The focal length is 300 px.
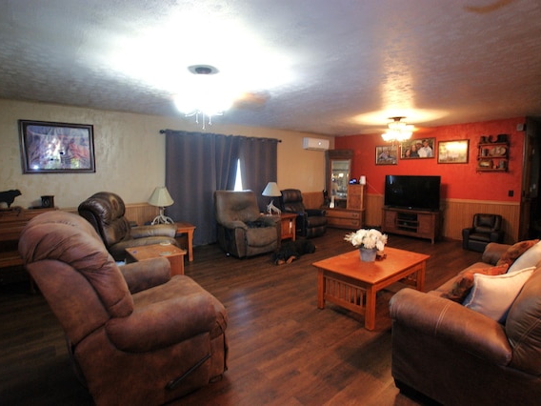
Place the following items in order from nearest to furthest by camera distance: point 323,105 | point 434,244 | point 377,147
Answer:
1. point 323,105
2. point 434,244
3. point 377,147

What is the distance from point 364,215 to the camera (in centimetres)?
742

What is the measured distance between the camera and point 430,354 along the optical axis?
173cm

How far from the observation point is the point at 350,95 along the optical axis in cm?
367

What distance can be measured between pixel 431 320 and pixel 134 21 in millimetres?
2499

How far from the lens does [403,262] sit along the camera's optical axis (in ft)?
10.1

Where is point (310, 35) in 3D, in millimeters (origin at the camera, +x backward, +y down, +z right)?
(-2032, -1133, 275)

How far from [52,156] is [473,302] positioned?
4.98 meters

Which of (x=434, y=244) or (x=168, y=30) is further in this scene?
(x=434, y=244)

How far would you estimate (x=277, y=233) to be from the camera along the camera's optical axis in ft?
17.0

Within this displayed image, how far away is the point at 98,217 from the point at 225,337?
2.34 meters

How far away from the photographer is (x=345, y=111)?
15.2 feet

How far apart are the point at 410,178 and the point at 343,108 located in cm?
282

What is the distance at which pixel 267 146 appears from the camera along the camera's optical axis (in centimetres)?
637

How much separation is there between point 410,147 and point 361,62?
4674 mm

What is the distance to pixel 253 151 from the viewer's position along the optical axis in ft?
20.2

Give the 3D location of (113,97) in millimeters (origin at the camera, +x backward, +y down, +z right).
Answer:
(-3707, -1305, -1940)

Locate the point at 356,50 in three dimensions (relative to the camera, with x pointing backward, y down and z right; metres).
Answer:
(-2.31, -1.17, 0.66)

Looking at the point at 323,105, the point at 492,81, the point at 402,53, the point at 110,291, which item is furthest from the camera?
the point at 323,105

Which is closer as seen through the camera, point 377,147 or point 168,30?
point 168,30

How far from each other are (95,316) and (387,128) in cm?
614

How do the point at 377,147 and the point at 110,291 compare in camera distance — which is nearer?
the point at 110,291

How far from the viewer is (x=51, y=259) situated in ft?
4.74
